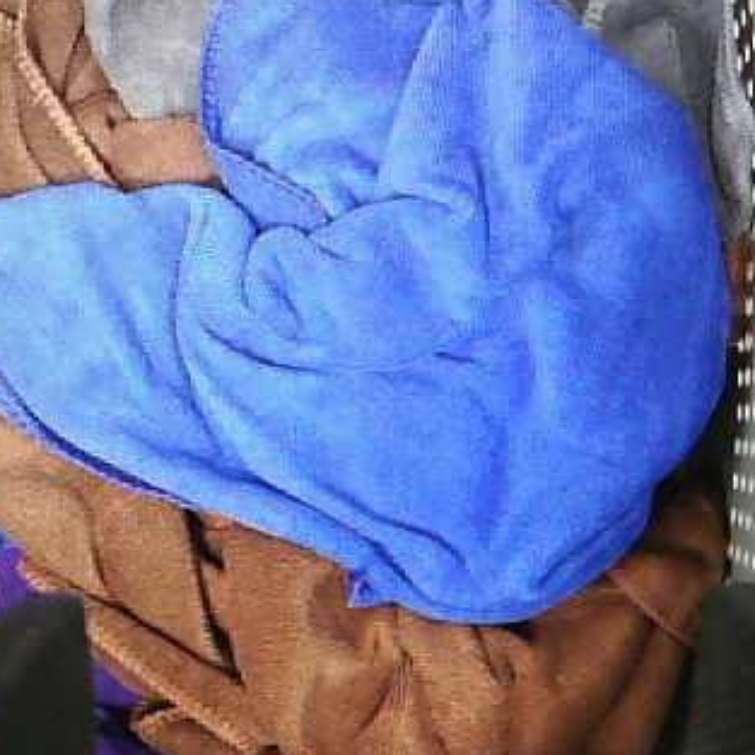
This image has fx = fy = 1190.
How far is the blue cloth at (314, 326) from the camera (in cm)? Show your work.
True size ≈ 17.4 cm
Opposite edges: (175, 498), (567, 15)
Size in the image = √((567 - 175)² + (498 - 15)²) = 622 px
Distance = focal length × true size / size in the image = 1190 × 17.4 / 622 = 33.3 cm
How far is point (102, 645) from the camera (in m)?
0.342
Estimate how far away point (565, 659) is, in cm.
34.0
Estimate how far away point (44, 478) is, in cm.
34.8
